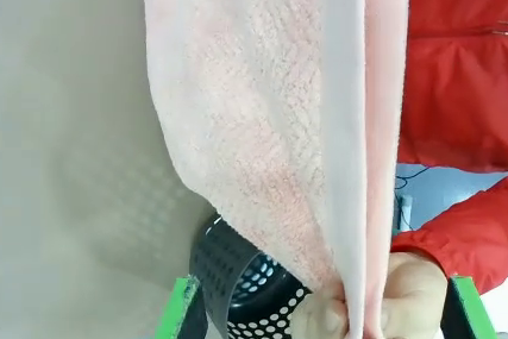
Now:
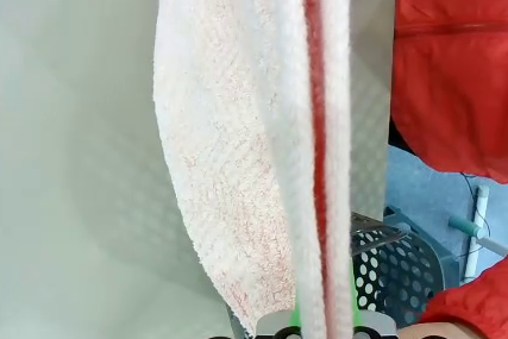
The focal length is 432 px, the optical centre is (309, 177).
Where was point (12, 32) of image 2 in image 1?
[2, 45]
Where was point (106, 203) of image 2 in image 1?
[89, 201]
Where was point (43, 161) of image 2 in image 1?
[31, 163]
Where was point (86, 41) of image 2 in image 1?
[70, 53]
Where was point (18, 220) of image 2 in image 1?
[7, 221]
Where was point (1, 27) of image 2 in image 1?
out of view
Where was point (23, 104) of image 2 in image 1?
[12, 111]
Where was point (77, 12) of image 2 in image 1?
[62, 27]
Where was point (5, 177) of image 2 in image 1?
out of view
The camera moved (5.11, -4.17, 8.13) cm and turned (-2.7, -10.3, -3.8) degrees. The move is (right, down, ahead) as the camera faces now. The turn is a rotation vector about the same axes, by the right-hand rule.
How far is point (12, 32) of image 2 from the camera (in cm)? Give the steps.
Match in image 1: (2, 45)
Lens distortion: too large to triangulate
Depth ≈ 38.7 cm
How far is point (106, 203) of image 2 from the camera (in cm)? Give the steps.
Match in image 1: (89, 201)
Lens distortion: too large to triangulate
Depth ≈ 48.1 cm
